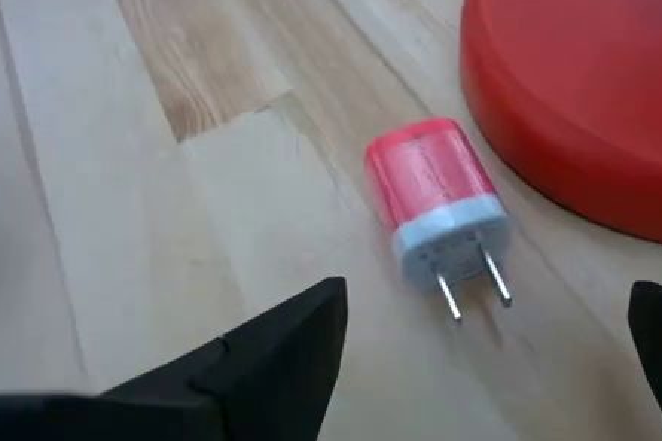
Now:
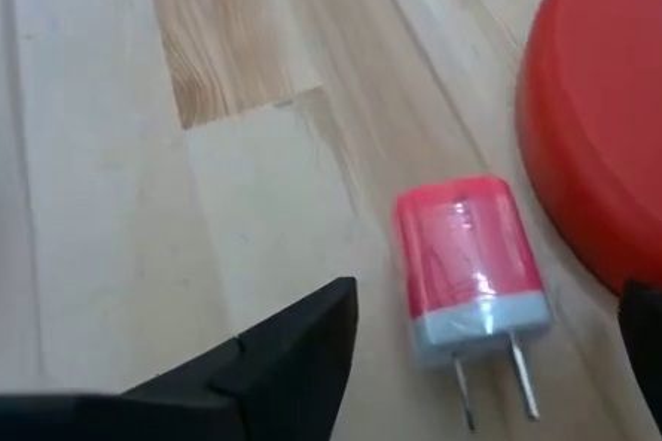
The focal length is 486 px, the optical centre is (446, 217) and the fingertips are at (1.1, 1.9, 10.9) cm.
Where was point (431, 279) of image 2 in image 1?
[401, 200]
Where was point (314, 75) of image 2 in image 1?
[285, 82]
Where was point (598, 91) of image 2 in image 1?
[521, 43]
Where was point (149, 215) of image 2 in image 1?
[158, 217]
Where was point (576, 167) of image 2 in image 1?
[508, 101]
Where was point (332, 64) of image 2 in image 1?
[299, 71]
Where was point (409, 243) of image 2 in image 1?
[380, 178]
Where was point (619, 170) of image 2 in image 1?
[547, 98]
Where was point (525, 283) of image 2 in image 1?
[480, 189]
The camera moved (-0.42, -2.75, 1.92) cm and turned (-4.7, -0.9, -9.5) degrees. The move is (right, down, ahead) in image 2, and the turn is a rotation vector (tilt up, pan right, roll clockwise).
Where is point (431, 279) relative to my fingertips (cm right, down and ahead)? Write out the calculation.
Match in image 1: (401, 200)
Lens distortion: small
Corrected for the turn = (401, 200) rotated by (4.7, 0.9, 9.5) degrees = (415, 153)
Shift in y = 153 − 279 = -126 px
Pixels from centre = 153 − 217 = -64 px
Depth = (focal length × move down − pixels from centre × move ahead) / shift = (486 × (-2.75) − (-64) × 1.92) / (-126) = (-1336.5 − (-122.88)) / (-126) = -1213.62 / (-126) = 9.6 cm
Right of the camera = (x − centre x) × depth / focal length = (431 − 446) × 9.6 / 486 = -0.3 cm
Down from the camera = (y − centre y) × depth / focal length = (279 − 217) × 9.6 / 486 = 1.2 cm
Offset = (right, down, depth) − fingertips = (-0.3, 1.2, 9.6) − (1.1, 1.9, 10.9) = (-1.4, -0.7, -1.3) cm
Between the fingers? maybe
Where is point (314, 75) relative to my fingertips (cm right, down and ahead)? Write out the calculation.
Match in image 1: (285, 82)
Lens distortion: small
Corrected for the turn = (285, 82) rotated by (4.7, 0.9, 9.5) degrees = (317, 14)
Shift in y = 14 − 75 = -61 px
Pixels from centre = 14 − 217 = -203 px
Depth = (focal length × move down − pixels from centre × move ahead) / shift = (486 × (-2.75) − (-203) × 1.92) / (-61) = (-1336.5 − (-389.76)) / (-61) = -946.74 / (-61) = 15.5 cm
Right of the camera = (x − centre x) × depth / focal length = (314 − 446) × 15.5 / 486 = -4.2 cm
Down from the camera = (y − centre y) × depth / focal length = (75 − 217) × 15.5 / 486 = -4.5 cm
Offset = (right, down, depth) − fingertips = (-4.2, -4.5, 15.5) − (1.1, 1.9, 10.9) = (-5.3, -6.4, 4.6) cm
Between the fingers? no
